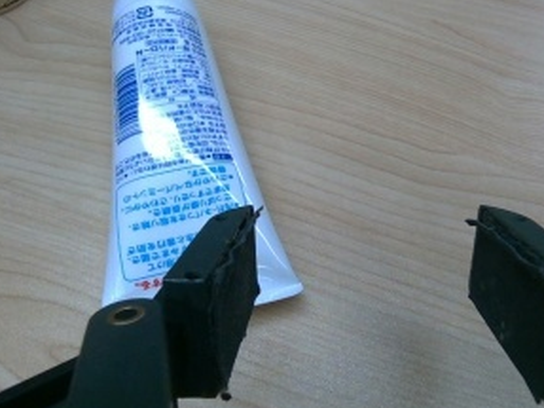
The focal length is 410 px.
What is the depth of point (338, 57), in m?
0.211
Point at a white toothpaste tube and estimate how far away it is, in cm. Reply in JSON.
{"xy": [182, 177], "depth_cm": 13.5}
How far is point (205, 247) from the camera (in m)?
0.078
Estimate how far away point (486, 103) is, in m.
0.196
